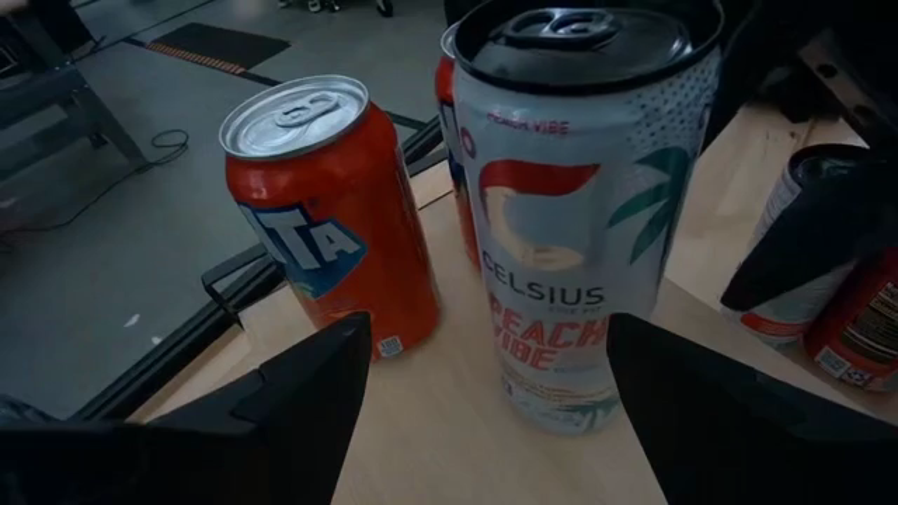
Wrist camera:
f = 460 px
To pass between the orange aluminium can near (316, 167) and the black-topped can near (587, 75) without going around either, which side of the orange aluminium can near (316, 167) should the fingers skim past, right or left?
right
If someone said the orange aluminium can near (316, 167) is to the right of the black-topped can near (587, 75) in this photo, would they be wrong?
yes
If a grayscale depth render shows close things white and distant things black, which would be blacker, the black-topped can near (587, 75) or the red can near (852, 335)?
the red can
